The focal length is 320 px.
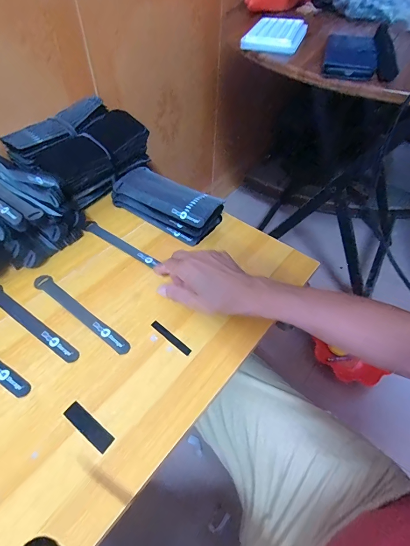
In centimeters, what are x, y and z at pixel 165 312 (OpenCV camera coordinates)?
(-5.8, 5.9, 46.7)

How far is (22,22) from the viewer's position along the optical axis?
54.1 cm

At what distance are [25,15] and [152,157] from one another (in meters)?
0.666

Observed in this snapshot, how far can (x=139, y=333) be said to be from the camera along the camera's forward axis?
0.447 m

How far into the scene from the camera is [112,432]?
14.38 inches

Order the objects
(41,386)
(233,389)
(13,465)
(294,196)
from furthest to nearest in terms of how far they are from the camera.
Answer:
(294,196) > (233,389) > (41,386) > (13,465)

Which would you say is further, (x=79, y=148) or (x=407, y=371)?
(x=79, y=148)

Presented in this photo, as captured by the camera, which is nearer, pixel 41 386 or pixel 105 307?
pixel 41 386

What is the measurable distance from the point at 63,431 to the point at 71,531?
0.096m

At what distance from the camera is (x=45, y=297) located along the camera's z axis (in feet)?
1.576

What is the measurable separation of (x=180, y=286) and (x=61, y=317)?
0.598ft

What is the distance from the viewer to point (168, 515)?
27.30 inches

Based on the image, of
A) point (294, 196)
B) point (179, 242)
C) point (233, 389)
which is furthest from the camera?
point (294, 196)

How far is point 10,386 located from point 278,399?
35.2cm

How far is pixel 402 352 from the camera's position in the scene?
36.3 cm

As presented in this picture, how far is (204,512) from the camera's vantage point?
71.8 centimetres

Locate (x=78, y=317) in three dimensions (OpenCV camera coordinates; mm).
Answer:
(-183, 64, 459)

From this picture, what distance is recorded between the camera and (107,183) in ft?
2.041

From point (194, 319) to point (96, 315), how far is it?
0.144m

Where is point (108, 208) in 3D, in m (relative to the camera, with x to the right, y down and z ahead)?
(-0.196, -0.130, 0.645)

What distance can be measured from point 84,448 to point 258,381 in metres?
0.243

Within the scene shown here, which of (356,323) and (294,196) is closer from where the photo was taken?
(356,323)

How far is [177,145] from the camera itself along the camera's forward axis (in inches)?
46.22
